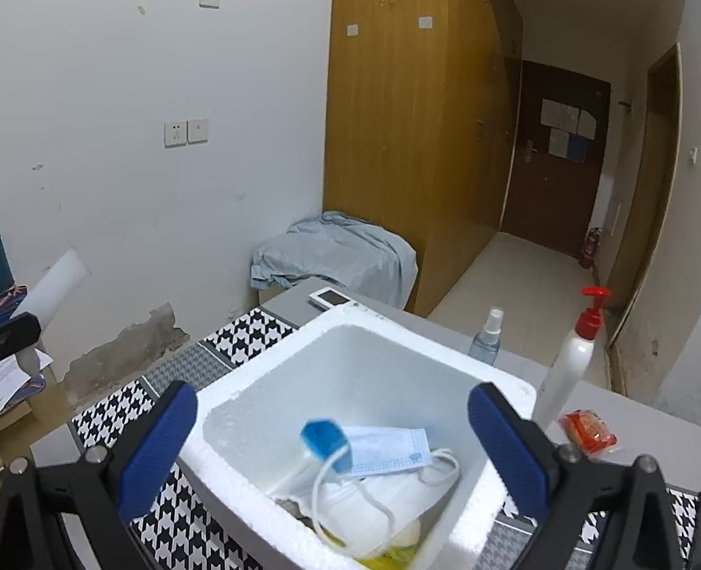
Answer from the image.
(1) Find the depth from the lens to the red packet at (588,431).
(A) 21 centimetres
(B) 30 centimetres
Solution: B
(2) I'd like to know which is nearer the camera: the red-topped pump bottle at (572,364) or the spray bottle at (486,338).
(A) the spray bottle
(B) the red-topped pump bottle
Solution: B
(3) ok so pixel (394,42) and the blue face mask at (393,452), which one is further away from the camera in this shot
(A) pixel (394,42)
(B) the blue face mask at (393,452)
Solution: A
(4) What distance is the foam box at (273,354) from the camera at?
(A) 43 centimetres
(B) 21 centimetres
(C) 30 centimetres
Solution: B
